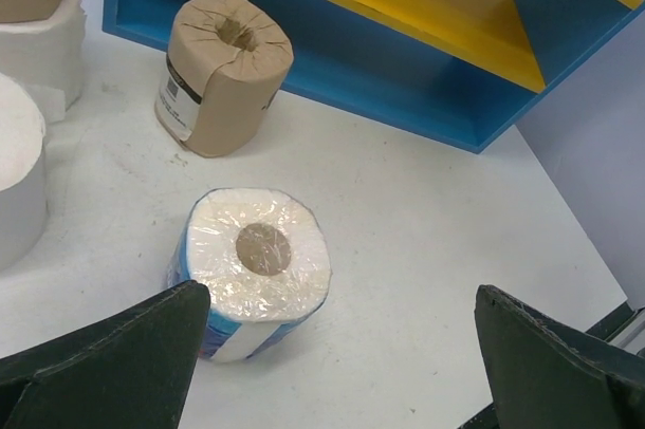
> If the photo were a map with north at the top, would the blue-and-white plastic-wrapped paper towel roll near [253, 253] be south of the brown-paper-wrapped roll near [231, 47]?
yes
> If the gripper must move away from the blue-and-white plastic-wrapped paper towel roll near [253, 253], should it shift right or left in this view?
right
